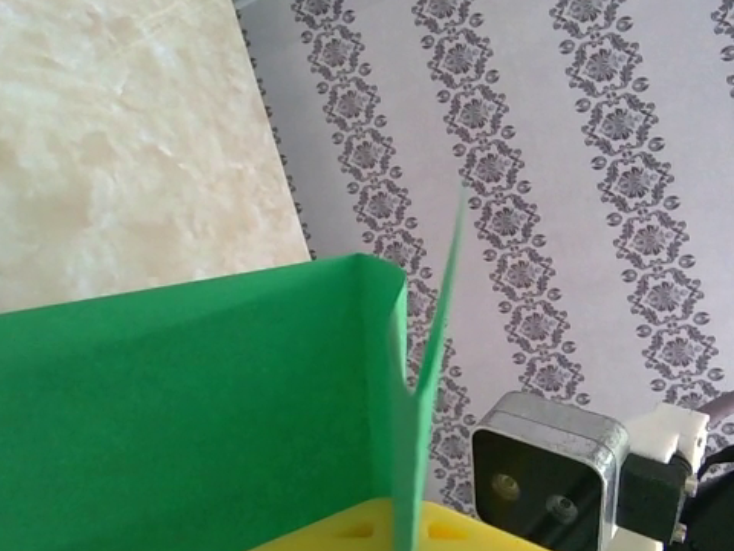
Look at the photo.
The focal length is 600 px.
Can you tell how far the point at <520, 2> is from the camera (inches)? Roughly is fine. 24 inches.
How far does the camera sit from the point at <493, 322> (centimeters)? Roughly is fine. 65 centimeters.
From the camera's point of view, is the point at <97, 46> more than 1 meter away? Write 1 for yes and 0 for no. 0
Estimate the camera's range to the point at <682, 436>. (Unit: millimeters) 179 millimeters.
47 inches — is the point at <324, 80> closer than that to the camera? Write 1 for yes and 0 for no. 1
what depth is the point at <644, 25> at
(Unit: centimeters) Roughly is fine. 56 centimeters.
